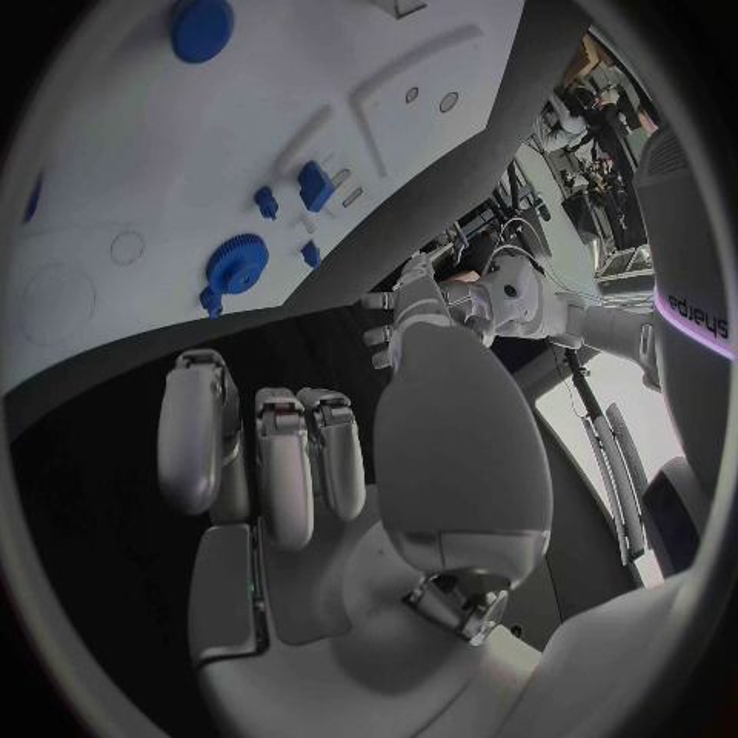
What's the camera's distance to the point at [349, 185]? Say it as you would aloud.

Seventeen centimetres.

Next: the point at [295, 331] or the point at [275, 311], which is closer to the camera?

The point at [275, 311].

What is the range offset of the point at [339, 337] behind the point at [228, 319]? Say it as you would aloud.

One hundred three centimetres.

